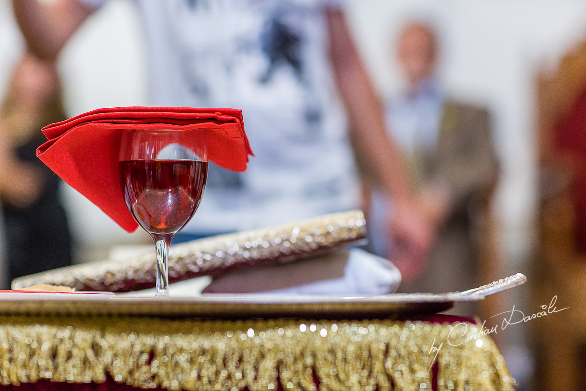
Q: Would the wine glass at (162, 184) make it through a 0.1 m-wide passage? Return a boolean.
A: true
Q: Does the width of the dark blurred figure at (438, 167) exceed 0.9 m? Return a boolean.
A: false
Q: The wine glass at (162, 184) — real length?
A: About 0.14 m.
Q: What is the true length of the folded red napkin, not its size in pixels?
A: I'd say 0.19 m.
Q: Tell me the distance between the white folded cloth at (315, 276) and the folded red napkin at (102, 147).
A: I get 0.25 m.
